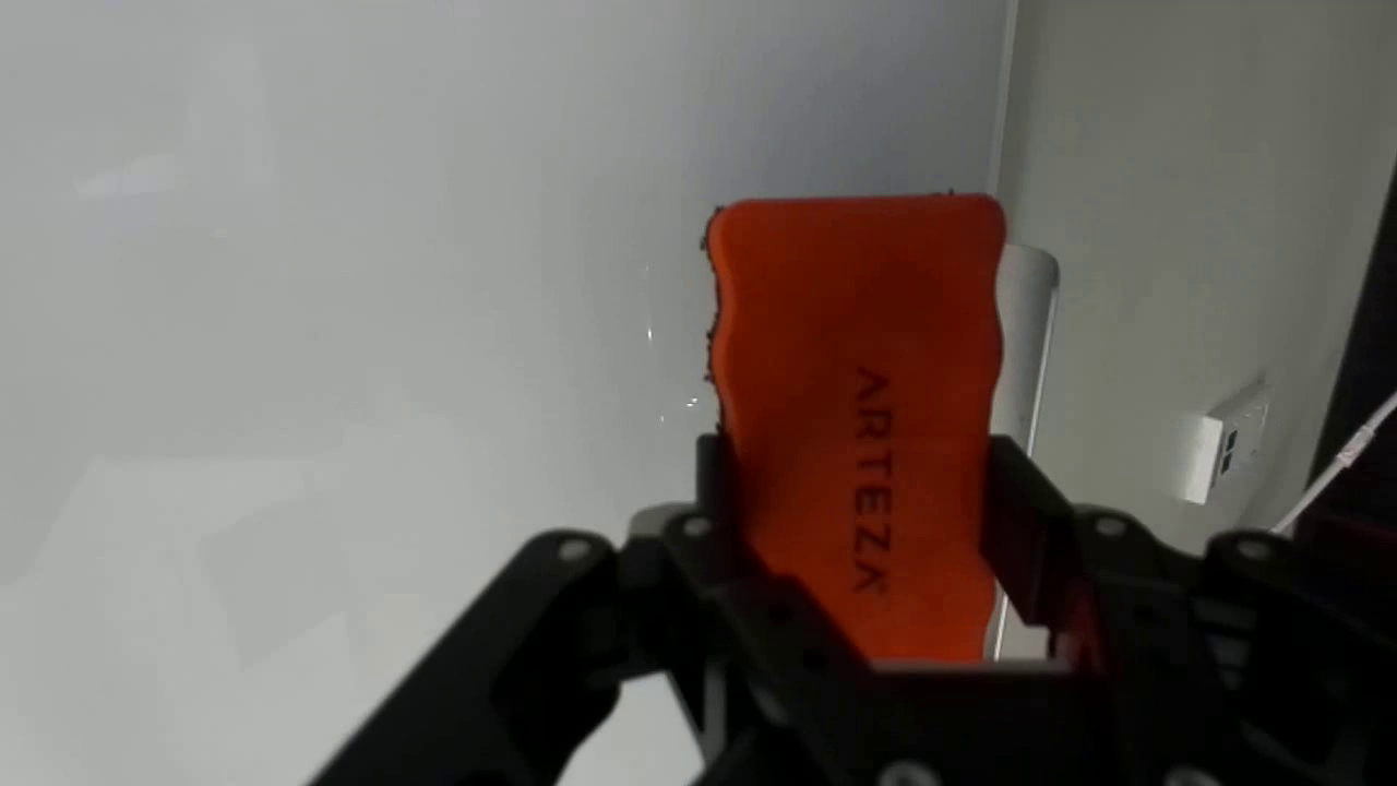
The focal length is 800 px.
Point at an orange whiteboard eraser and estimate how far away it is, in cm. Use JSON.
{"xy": [861, 426], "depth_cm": 15.5}
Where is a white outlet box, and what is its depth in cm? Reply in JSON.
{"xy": [1221, 448], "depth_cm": 60.6}
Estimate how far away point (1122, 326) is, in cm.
44.5
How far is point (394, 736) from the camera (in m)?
0.083
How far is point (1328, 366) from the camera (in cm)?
86.3
